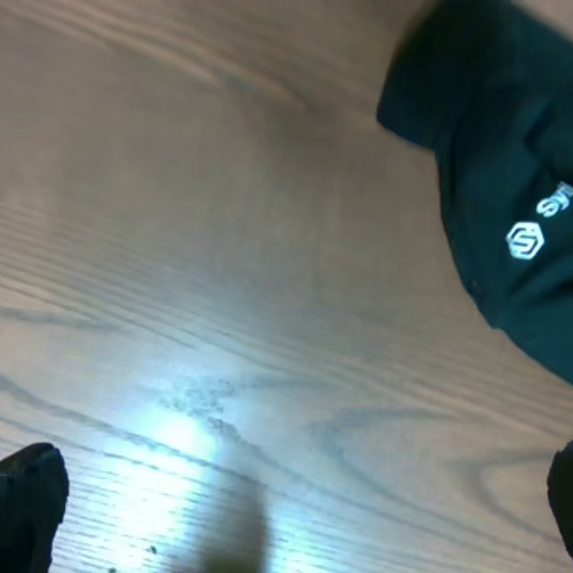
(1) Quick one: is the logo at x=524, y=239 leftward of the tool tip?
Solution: No.
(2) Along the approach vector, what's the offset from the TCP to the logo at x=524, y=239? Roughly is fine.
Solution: Approx. 0.25 metres.
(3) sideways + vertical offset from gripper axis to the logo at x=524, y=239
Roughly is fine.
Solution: Right by 0.14 metres; down by 0.05 metres.
